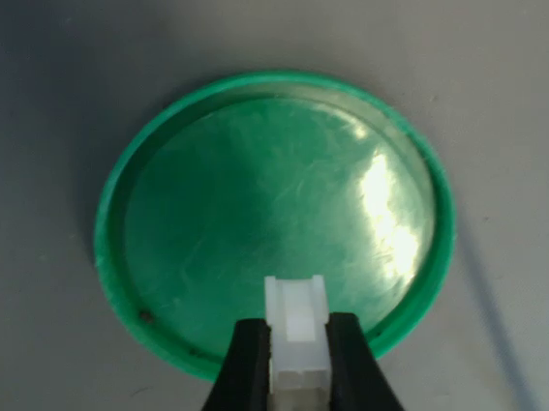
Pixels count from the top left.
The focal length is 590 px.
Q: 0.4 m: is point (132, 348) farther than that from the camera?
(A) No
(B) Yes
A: A
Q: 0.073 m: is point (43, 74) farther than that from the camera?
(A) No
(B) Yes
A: B
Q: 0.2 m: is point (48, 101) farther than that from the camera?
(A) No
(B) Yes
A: A
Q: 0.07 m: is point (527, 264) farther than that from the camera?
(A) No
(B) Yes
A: B
